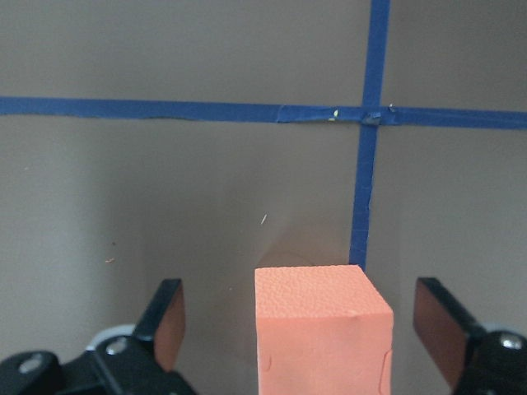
Left of the end effector or right of it, where's the orange block seen at [324, 321]? Tell me briefly.
Should be right.
How much higher or lower than the tool line is the orange block seen at [324, 321], as seen by the wrist camera in mm? Tell me briefly.
15 millimetres down in the wrist view.
Depth to the orange block seen at [324, 321], please. (in mm) Tell me briefly.
It's 163 millimetres away.
